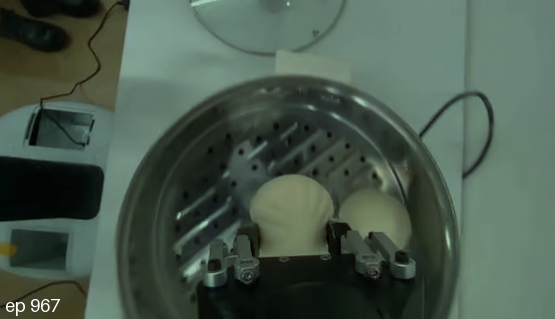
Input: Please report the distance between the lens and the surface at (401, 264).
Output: 14.7 cm
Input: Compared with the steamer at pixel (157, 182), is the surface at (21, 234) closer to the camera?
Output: No
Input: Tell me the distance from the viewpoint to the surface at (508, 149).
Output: 51.0 cm
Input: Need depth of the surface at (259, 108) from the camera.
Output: 29.1 cm
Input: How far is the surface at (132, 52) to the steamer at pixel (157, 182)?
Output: 30.1 cm
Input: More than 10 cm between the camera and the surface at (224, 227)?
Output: Yes
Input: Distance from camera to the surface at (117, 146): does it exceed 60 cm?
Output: No
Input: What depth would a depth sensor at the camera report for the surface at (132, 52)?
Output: 46.1 cm
